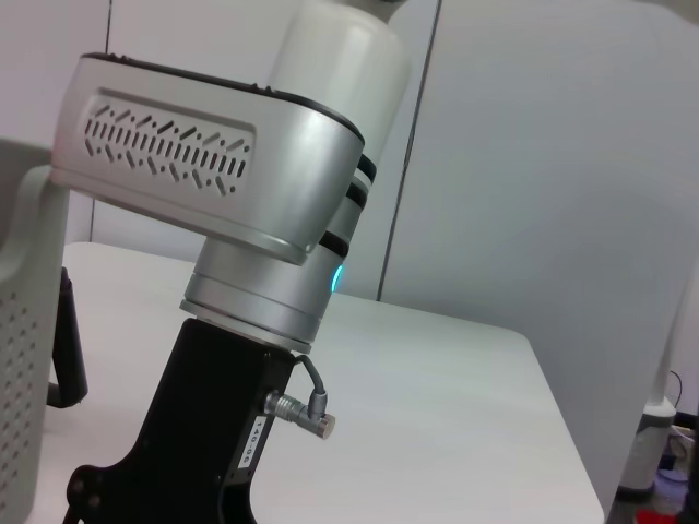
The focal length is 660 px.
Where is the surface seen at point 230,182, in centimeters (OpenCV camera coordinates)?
(-3.4, -2.6, 20.5)

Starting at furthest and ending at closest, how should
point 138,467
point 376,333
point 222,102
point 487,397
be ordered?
point 376,333 → point 487,397 → point 138,467 → point 222,102

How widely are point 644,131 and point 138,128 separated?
71.5 centimetres

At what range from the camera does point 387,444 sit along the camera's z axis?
19.38 inches

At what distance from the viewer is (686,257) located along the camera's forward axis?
0.814 meters

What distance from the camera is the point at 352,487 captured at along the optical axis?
16.99 inches

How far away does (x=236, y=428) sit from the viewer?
22.9 cm

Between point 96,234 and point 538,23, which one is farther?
point 96,234

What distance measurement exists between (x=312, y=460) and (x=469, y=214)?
0.460 meters

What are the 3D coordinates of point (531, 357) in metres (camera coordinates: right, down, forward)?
(0.209, 0.101, 0.741)

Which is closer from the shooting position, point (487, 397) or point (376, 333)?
point (487, 397)

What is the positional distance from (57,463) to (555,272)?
0.625 metres

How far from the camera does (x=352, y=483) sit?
436 millimetres

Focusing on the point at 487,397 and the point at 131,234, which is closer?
the point at 487,397

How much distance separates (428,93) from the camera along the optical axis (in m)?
0.801

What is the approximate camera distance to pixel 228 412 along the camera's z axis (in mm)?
231

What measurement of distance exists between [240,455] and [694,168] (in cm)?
73.9

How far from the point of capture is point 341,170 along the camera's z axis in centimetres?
21.2

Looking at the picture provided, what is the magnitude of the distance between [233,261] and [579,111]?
2.170 feet

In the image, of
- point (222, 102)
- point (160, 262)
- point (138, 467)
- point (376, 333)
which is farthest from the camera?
point (160, 262)

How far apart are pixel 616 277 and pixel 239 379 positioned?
0.705m

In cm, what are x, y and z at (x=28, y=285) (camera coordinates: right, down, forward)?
(-13.5, 0.8, 28.8)

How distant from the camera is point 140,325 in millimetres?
622
